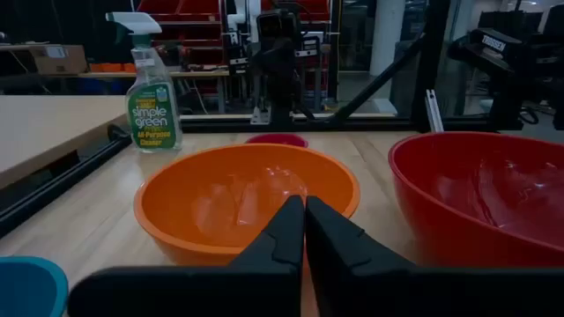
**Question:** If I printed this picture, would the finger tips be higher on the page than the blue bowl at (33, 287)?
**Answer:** Yes.

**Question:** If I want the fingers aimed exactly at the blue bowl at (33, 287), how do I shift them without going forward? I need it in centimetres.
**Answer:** Left: 21.8 centimetres / down: 12.3 centimetres.

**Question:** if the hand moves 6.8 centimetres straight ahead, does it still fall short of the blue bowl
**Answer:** Yes.

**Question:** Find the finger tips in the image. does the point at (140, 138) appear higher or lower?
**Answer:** Higher.

